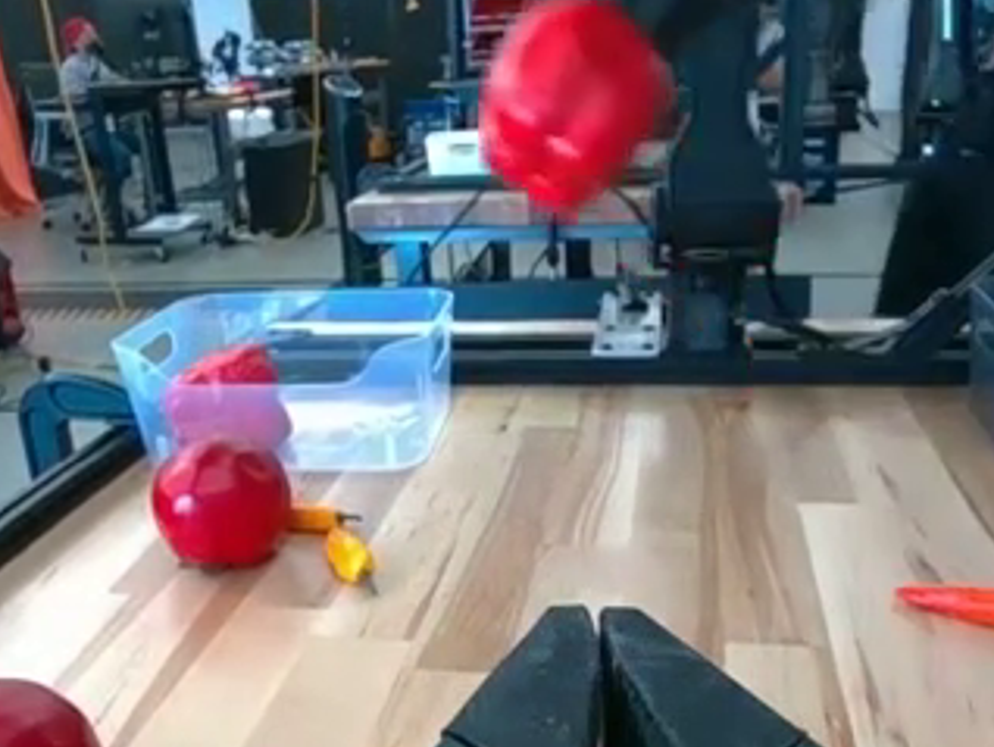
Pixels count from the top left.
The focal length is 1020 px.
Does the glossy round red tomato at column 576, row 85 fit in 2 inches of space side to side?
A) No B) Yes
A) No
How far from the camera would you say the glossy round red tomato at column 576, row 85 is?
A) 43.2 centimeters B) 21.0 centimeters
A) 43.2 centimeters
